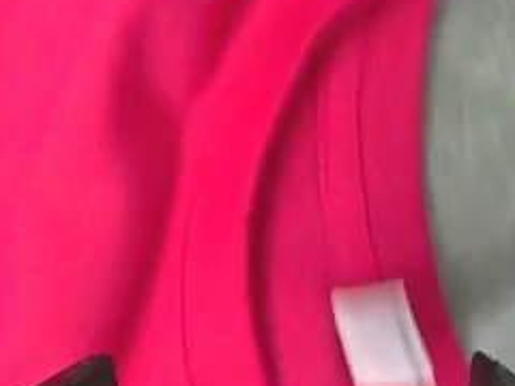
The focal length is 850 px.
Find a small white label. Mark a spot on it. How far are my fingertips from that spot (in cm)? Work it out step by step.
Where the fingertips would meet: at (287, 379), depth ~ 14.9 cm
Small white label: at (385, 350), depth ~ 21.9 cm
Ahead = object depth - fingertip depth = 21.9 - 14.9 = 7.0 cm
Right of the fingertips ~ 2.3 cm
Down from the fingertips ~ 0.1 cm
Distance = sqrt(ahead**2 + right**2 + down**2) = sqrt(7.0**2 + 2.3**2 + 0.1**2) = 7.4 cm
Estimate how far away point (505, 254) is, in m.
0.23
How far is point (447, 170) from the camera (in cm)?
22.4
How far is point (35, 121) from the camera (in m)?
0.22
